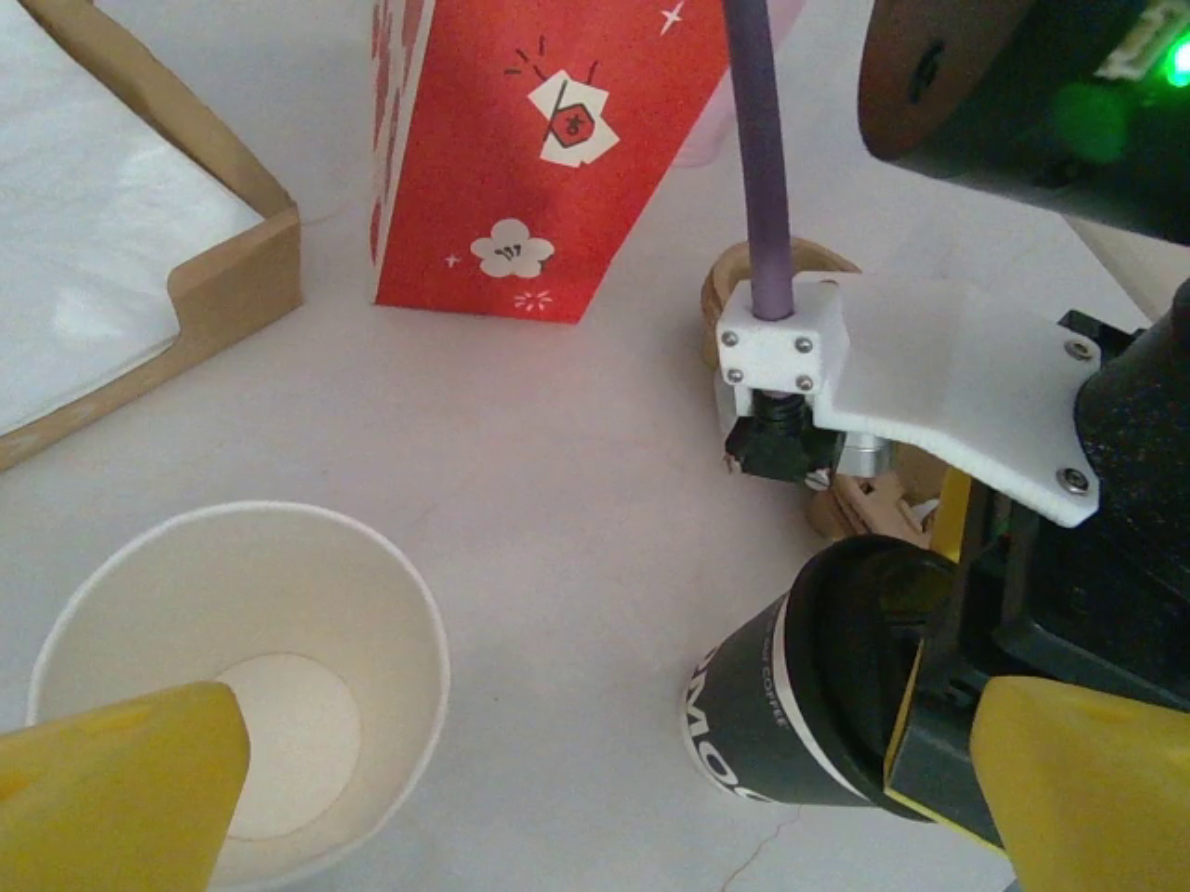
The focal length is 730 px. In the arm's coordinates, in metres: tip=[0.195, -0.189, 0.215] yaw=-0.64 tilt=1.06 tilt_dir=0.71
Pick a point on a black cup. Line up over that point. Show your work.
Black cup: pixel (800, 716)
Where the gripper would land: (400, 837)
Gap right in the image ≈ 0.097 m
Gap up in the image ≈ 0.026 m
Image right, in the arm's axes = (cos(yaw), sin(yaw)) = (cos(-0.64), sin(-0.64)) = (0.802, -0.597)
Image up, in the arm's axes = (-sin(yaw), cos(yaw)) = (0.597, 0.802)
Move = gap right × image right + gap up × image up = 0.097 × (0.802, -0.597) + 0.026 × (0.597, 0.802) = (0.093, -0.037) m
Target = tip + move = (0.195, -0.189) + (0.093, -0.037) = (0.288, -0.226) m
Distance to move = √(0.093² + (-0.037)²) = 0.100 m
Already lined up (within 0.02 m)? 0.100 ≥ 0.02, so no
